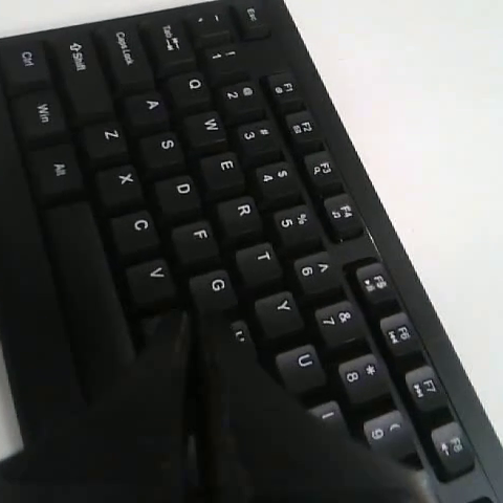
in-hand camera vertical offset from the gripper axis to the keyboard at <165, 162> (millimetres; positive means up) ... 31
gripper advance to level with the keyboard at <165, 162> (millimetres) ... 85
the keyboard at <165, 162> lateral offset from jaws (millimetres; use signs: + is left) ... 9
